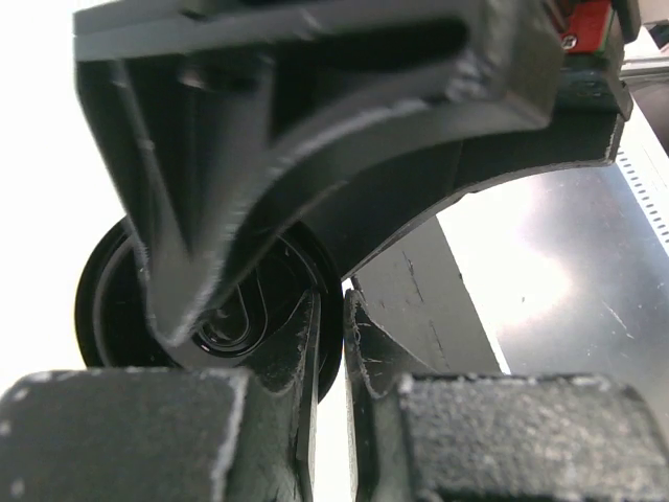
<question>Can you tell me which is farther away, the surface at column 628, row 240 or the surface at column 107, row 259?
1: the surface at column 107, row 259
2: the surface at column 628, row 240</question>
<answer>2</answer>
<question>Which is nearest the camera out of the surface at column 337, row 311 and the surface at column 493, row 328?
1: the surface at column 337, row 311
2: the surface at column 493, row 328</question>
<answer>1</answer>
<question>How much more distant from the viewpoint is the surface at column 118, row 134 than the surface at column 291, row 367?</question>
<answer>2.0 centimeters.</answer>
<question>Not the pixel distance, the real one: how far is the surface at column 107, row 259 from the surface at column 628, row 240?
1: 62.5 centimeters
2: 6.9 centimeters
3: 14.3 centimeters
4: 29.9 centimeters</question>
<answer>1</answer>
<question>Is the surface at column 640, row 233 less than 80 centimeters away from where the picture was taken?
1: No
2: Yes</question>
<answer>2</answer>
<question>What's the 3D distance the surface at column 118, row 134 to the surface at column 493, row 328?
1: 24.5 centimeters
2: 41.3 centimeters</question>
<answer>2</answer>
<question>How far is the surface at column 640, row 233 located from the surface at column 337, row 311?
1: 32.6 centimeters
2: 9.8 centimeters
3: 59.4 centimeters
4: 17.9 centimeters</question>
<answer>3</answer>
